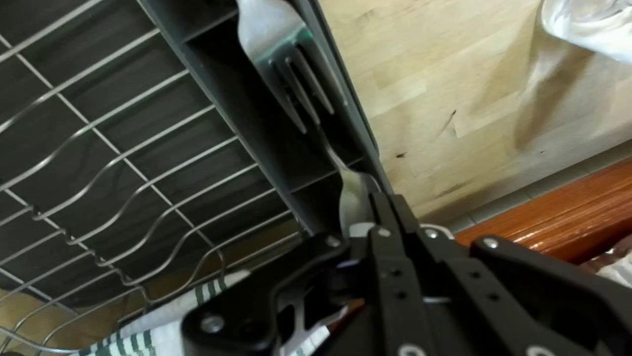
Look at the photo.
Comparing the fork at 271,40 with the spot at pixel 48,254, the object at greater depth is the spot at pixel 48,254.
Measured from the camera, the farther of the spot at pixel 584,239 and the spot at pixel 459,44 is the spot at pixel 459,44.
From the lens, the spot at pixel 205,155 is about 300 mm away.
